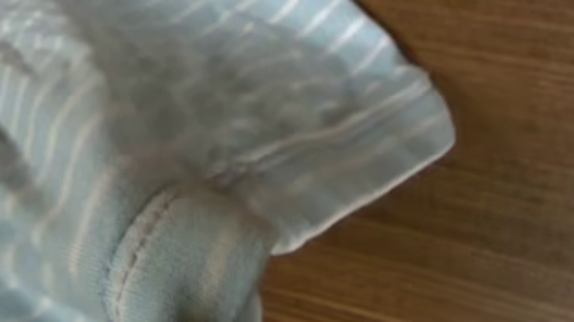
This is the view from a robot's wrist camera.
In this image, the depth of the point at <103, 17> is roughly 20.5 centimetres.
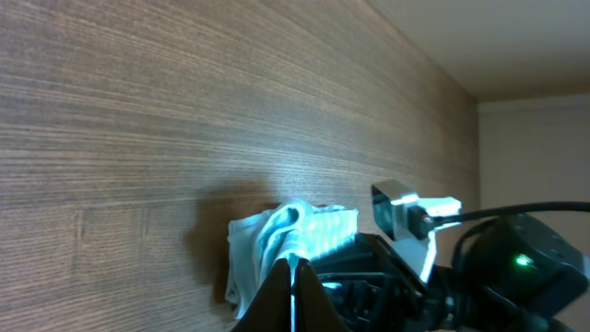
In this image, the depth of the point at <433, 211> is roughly 22.7 centimetres.
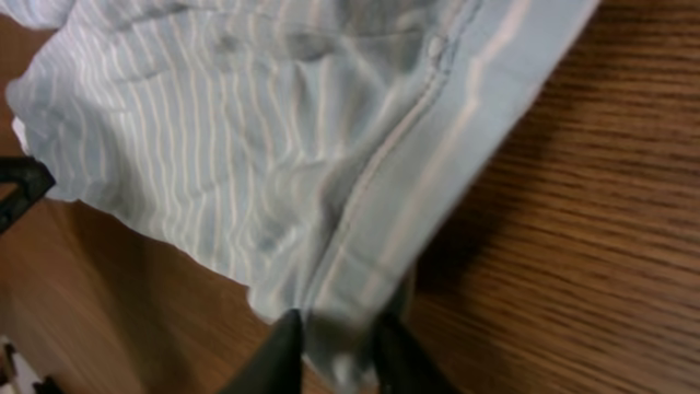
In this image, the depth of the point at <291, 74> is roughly 10.4 centimetres.
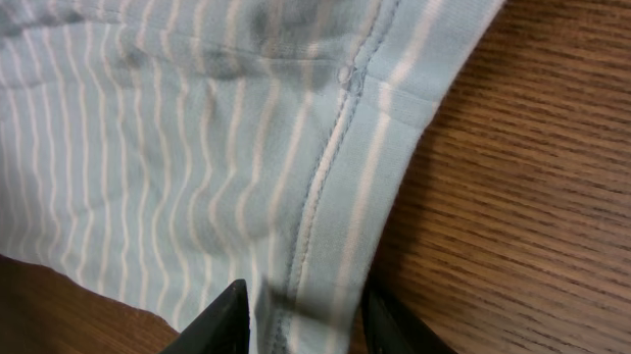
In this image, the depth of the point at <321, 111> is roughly 9.0 centimetres.
